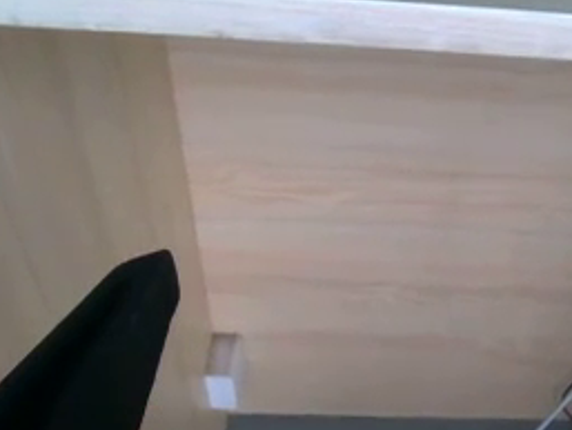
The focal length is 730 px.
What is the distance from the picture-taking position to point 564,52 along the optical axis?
264 mm

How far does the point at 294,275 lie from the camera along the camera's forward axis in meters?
1.022

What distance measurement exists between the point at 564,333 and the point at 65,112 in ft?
2.543

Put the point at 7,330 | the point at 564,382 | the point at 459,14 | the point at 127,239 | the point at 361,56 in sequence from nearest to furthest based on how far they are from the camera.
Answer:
the point at 459,14
the point at 7,330
the point at 127,239
the point at 361,56
the point at 564,382

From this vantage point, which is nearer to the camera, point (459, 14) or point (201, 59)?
point (459, 14)

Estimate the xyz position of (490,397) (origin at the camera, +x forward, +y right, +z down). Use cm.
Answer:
(115.9, 33.1, 29.5)

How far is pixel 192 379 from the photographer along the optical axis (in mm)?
983

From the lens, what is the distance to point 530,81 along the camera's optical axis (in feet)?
2.669

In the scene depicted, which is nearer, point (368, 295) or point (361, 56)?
point (361, 56)

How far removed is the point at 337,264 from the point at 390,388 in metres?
0.280

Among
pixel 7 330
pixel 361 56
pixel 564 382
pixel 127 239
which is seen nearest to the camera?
pixel 7 330

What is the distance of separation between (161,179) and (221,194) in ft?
0.455

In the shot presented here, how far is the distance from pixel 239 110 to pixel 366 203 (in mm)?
192

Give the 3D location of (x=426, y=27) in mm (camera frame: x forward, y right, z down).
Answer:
(265, 49, -64)

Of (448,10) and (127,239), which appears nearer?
(448,10)

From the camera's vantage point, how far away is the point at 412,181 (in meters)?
0.910

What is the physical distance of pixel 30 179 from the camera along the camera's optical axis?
1.679ft

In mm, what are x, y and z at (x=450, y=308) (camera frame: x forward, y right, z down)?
(1041, 235, 134)

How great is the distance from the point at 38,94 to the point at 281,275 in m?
0.539

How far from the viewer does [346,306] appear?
3.458ft

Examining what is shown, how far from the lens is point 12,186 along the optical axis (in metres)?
0.489

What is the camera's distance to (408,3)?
263mm

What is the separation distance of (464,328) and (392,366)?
135 mm
